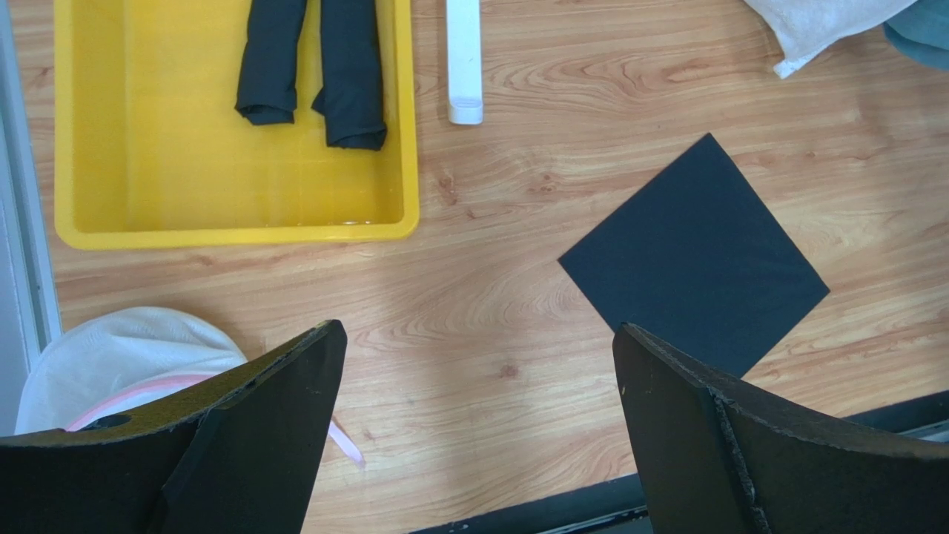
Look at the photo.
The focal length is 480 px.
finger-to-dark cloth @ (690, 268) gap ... 36.5 centimeters
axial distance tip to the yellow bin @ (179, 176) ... 23.0 centimeters
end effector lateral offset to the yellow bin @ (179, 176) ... left 25.0 centimeters
